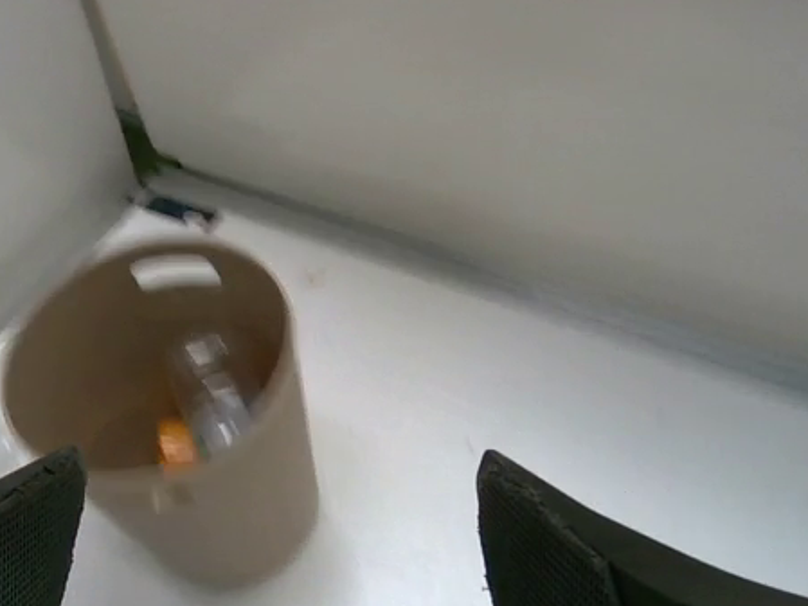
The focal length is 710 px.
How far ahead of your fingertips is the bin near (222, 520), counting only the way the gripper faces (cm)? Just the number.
14.0
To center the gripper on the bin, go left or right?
left
